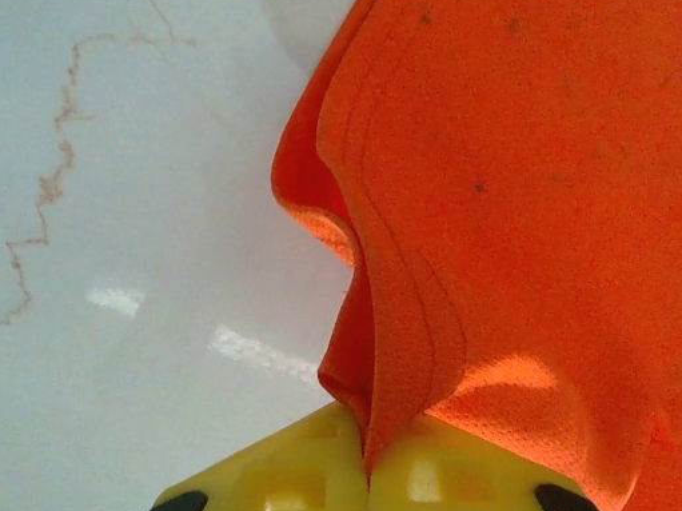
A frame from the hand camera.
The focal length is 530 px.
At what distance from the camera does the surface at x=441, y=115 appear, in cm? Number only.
15.2

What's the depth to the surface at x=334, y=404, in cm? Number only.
9.1

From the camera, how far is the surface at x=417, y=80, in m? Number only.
0.149

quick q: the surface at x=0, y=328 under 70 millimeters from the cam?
No.

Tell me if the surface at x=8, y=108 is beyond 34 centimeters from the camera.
No.

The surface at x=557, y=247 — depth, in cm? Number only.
16.2

